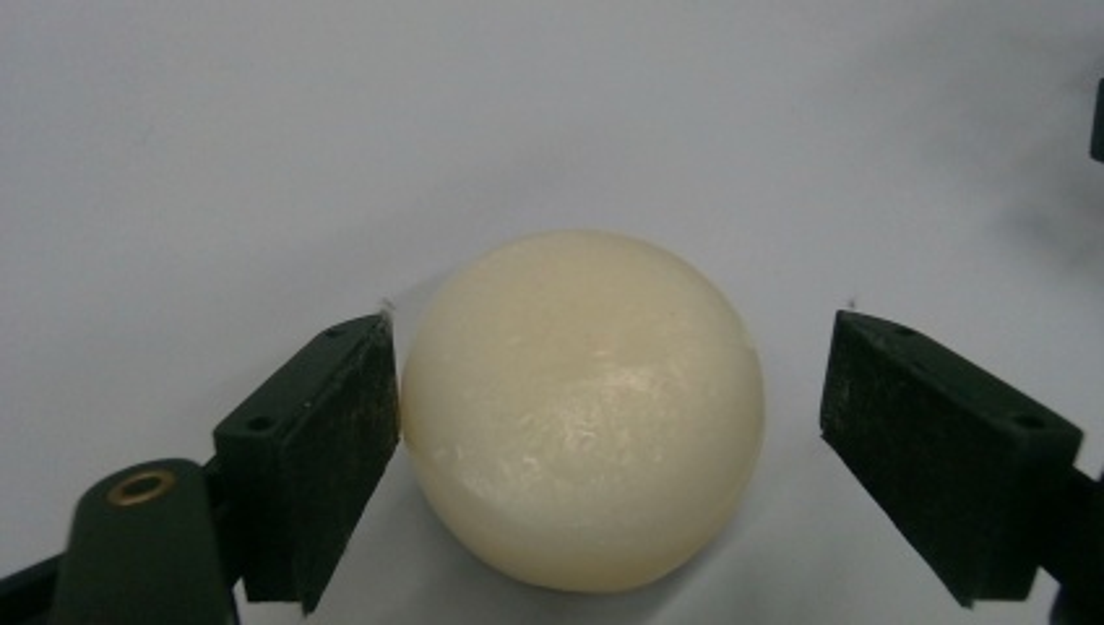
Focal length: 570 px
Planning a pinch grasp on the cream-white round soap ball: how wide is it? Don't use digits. six centimetres
